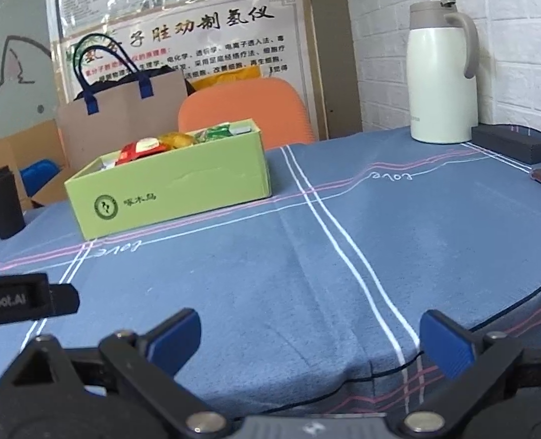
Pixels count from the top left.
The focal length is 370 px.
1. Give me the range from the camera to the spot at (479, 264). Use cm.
about 26.9 cm
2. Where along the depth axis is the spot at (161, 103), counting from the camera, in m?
about 1.063 m
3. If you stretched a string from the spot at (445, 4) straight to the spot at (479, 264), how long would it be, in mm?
about 494 mm
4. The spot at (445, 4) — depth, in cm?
about 51.1 cm
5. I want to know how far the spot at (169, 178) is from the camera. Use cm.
about 47.9 cm
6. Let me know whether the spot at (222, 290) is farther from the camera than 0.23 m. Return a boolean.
true
